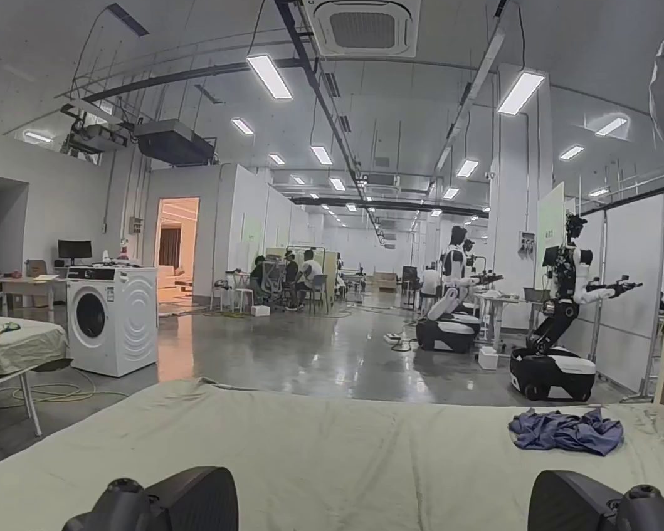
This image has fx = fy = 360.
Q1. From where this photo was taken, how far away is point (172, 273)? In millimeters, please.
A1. 7691mm.

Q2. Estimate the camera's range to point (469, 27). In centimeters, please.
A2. 489.6cm.

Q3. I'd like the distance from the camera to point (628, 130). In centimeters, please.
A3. 608.3cm.

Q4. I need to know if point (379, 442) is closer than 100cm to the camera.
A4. Yes.

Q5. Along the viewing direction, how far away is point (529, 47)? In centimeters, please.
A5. 492.1cm.

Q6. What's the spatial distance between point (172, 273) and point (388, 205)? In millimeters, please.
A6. 5213mm.

